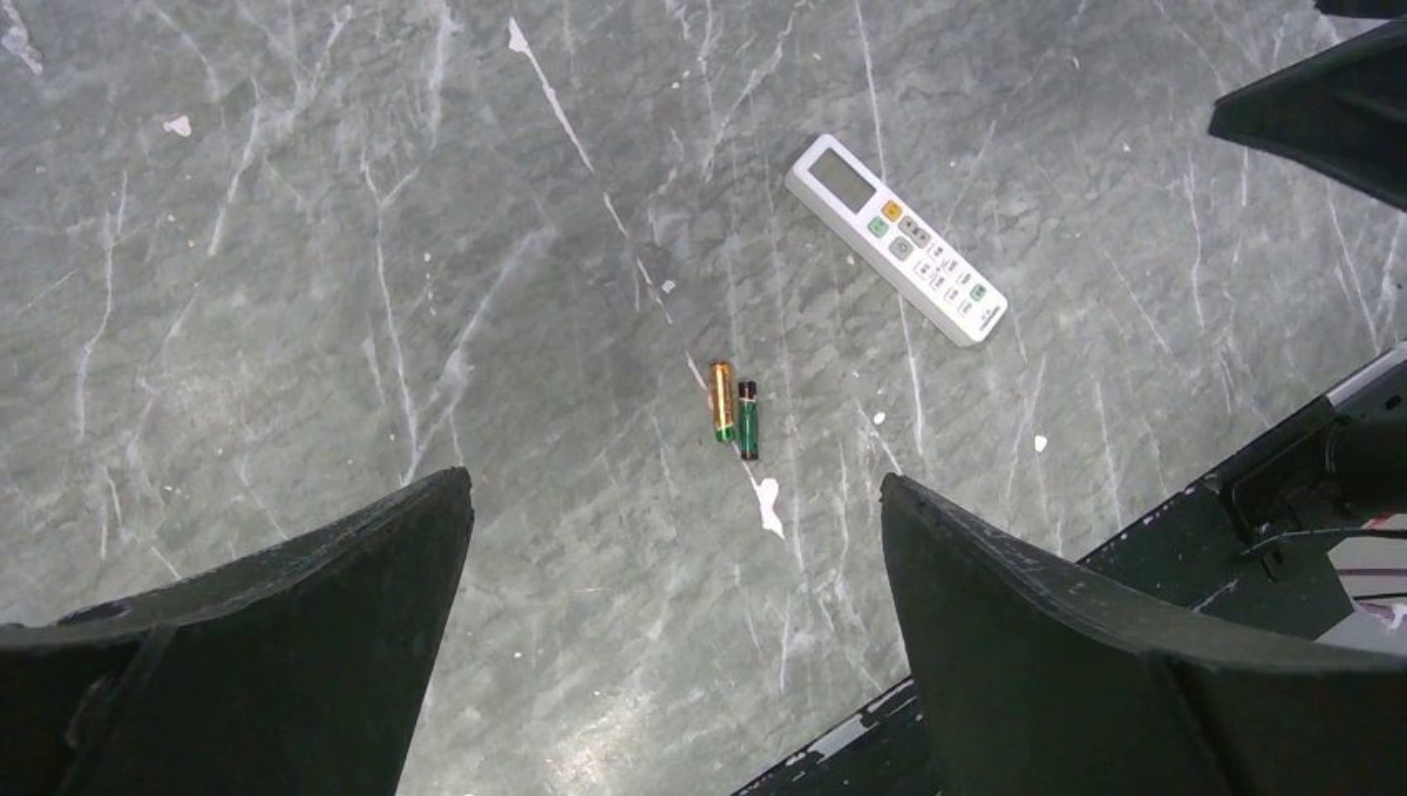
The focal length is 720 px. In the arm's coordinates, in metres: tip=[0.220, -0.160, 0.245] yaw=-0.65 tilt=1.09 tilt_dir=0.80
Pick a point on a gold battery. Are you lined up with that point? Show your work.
Gold battery: at (720, 390)
Going straight down, the gripper lands at: (590, 518)
Error right in the image ≈ 0.067 m
Error up in the image ≈ 0.069 m
Image right, in the arm's axes = (cos(yaw), sin(yaw)) = (cos(-0.65), sin(-0.65)) = (0.796, -0.605)
Image up, in the arm's axes = (-sin(yaw), cos(yaw)) = (0.605, 0.796)
Move = error right * image right + error up * image up = 0.067 * (0.796, -0.605) + 0.069 * (0.605, 0.796) = (0.095, 0.014) m
Target = tip + move = (0.220, -0.160) + (0.095, 0.014) = (0.315, -0.146) m
Distance to move = sqrt(0.095^2 + 0.014^2) = 0.096 m
Lined up (within 0.02 m)? 0.096 >= 0.02, so no
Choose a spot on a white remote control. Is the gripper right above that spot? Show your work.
White remote control: at (833, 183)
Going straight down, the gripper lands at: (590, 518)
Error right in the image ≈ 0.128 m
Error up in the image ≈ 0.190 m
Image right, in the arm's axes = (cos(yaw), sin(yaw)) = (cos(-0.65), sin(-0.65)) = (0.796, -0.605)
Image up, in the arm's axes = (-sin(yaw), cos(yaw)) = (0.605, 0.796)
Move = error right * image right + error up * image up = 0.128 * (0.796, -0.605) + 0.190 * (0.605, 0.796) = (0.217, 0.074) m
Target = tip + move = (0.220, -0.160) + (0.217, 0.074) = (0.437, -0.086) m
Distance to move = sqrt(0.217^2 + 0.074^2) = 0.229 m
Lined up (within 0.02 m)? 0.229 >= 0.02, so no
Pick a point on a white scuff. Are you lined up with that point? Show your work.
White scuff: at (520, 45)
Going straight down, the gripper lands at: (590, 518)
Error right in the image ≈ -0.051 m
Error up in the image ≈ 0.261 m
Image right, in the arm's axes = (cos(yaw), sin(yaw)) = (cos(-0.65), sin(-0.65)) = (0.796, -0.605)
Image up, in the arm's axes = (-sin(yaw), cos(yaw)) = (0.605, 0.796)
Move = error right * image right + error up * image up = -0.051 * (0.796, -0.605) + 0.261 * (0.605, 0.796) = (0.117, 0.239) m
Target = tip + move = (0.220, -0.160) + (0.117, 0.239) = (0.337, 0.079) m
Distance to move = sqrt(0.117^2 + 0.239^2) = 0.266 m
Lined up (within 0.02 m)? 0.266 >= 0.02, so no
